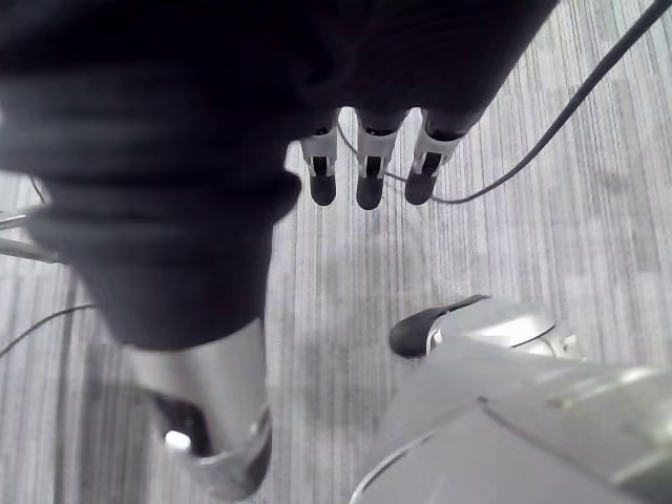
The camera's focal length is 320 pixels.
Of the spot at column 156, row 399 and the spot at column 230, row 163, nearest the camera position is the spot at column 230, row 163.
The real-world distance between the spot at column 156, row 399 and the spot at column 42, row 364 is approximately 35.6 inches.
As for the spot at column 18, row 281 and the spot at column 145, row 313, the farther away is the spot at column 18, row 281.
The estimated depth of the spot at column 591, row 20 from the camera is 21.6 inches.
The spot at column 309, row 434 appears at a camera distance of 22.2 inches.
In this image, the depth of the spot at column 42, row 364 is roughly 29.3 inches.
